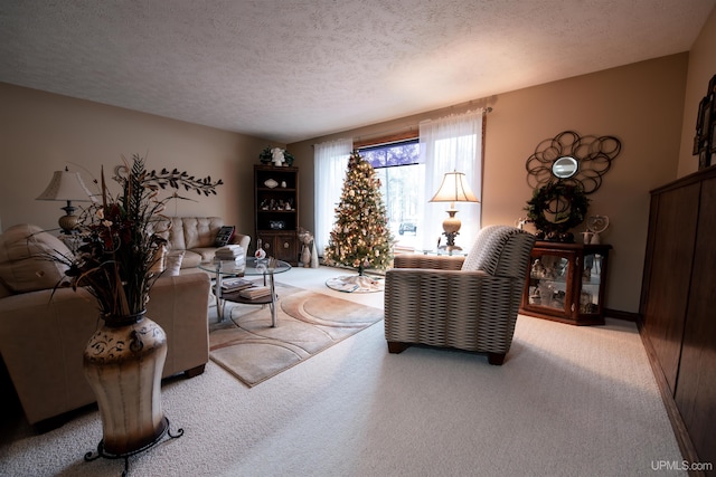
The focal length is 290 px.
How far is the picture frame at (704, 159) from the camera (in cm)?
187.5
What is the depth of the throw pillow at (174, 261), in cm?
212.1
